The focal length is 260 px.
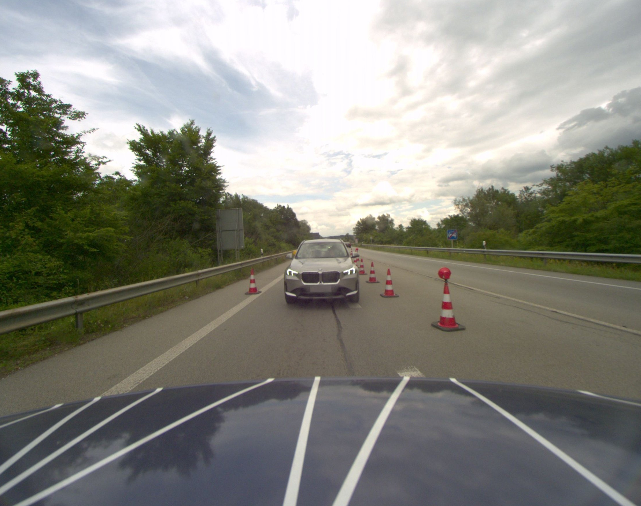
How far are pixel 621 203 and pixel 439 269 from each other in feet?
33.9

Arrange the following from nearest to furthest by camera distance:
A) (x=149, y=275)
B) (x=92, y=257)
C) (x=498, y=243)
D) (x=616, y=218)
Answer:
(x=92, y=257) < (x=149, y=275) < (x=616, y=218) < (x=498, y=243)

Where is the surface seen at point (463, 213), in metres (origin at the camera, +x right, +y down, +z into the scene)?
(25.49, -7.04, 47.23)

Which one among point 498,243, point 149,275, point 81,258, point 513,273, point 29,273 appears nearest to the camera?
point 29,273

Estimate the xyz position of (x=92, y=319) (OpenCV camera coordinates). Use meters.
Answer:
(-4.33, 1.25, 4.98)

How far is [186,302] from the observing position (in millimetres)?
7698

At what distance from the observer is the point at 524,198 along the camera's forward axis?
6330 cm

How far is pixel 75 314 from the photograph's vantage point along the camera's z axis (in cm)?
447

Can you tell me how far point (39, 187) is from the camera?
6.30 m

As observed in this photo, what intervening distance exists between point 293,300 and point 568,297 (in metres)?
7.21

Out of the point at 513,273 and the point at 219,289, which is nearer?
the point at 219,289

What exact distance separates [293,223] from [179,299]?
4274 centimetres

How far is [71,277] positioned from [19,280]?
1.61 metres

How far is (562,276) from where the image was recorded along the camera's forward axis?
33.5ft

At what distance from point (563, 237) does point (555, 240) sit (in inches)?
116

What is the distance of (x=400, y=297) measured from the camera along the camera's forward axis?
746 cm

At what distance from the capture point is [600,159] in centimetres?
5336

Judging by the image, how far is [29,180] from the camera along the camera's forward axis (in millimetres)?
6387

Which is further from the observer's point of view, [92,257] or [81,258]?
[81,258]

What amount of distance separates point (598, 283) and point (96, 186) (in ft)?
52.0

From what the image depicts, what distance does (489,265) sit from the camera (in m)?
14.7

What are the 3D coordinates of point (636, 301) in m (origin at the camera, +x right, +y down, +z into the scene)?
(7.53, 1.16, 6.39)
